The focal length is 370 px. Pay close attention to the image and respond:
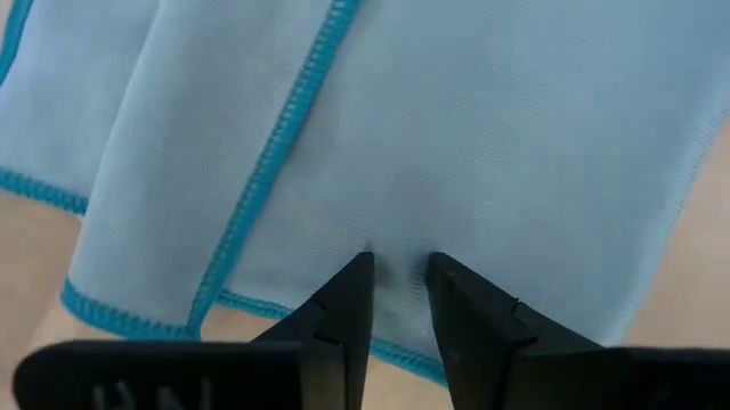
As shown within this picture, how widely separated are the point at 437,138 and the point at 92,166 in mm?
97

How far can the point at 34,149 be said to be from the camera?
10.1 centimetres

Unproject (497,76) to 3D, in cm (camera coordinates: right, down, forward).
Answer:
(3.5, -3.6, 9.9)

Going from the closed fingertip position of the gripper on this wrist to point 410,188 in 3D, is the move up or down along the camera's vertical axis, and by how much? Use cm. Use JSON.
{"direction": "up", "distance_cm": 2.5}

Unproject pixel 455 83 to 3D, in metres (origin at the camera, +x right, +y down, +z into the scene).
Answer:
(0.024, -0.034, 0.099)

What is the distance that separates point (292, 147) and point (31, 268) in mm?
81

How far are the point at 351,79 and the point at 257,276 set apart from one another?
0.201ft

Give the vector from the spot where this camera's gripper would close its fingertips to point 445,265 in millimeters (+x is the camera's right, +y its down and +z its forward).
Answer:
(9, -5, -17)

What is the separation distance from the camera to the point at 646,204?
4.04 inches

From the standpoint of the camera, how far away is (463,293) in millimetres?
77

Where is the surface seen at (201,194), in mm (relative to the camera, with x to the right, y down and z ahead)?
(-47, -4, 103)

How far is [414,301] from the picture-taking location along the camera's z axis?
10.6 centimetres

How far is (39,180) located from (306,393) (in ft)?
0.363

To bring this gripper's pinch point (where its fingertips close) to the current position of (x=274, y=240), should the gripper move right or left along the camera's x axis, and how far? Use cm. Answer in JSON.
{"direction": "left", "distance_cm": 3.7}

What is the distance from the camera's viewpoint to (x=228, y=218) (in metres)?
0.104

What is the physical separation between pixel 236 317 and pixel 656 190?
0.125 meters

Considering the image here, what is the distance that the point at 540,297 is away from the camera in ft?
0.349

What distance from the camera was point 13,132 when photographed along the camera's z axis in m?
0.100

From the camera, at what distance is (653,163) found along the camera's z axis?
0.101m

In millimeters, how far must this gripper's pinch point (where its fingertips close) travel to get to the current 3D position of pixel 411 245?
10

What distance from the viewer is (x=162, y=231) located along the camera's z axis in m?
0.103

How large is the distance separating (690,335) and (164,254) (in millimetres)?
152
